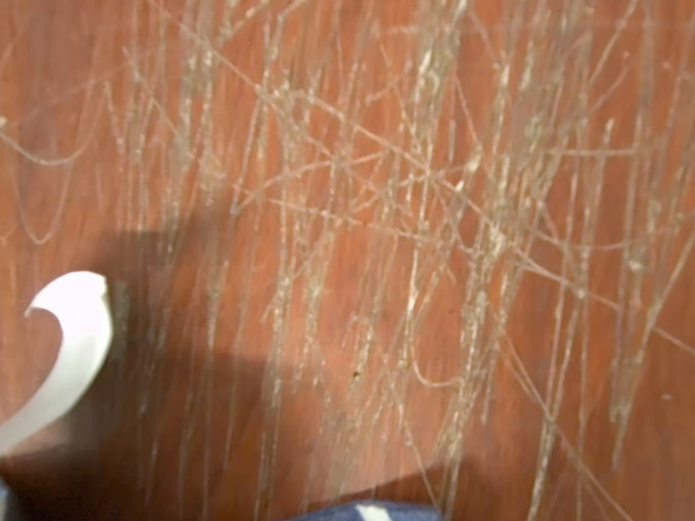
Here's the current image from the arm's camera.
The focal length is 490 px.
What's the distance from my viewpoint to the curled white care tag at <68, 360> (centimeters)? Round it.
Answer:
12
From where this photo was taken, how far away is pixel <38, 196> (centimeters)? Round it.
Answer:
12
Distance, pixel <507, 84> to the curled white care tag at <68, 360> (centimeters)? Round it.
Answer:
11
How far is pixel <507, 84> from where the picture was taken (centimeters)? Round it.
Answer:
8
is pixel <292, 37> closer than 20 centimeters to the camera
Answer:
Yes
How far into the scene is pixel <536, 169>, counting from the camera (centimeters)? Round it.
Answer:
8
